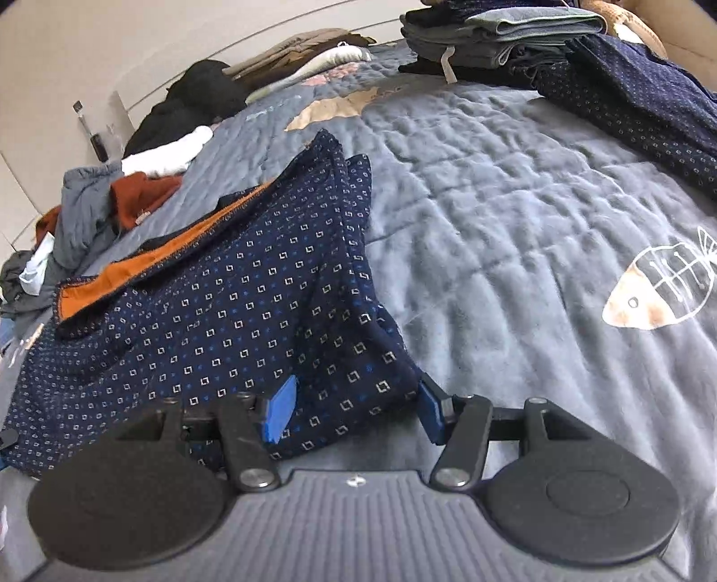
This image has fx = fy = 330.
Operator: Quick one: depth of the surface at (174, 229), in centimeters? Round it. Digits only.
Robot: 42
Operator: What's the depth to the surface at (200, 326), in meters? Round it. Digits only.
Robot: 0.19
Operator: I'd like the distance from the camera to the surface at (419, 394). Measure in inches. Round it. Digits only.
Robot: 5
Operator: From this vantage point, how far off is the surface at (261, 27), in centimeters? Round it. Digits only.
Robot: 109
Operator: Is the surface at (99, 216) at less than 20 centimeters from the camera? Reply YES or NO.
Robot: NO
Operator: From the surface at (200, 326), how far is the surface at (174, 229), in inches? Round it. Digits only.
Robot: 12
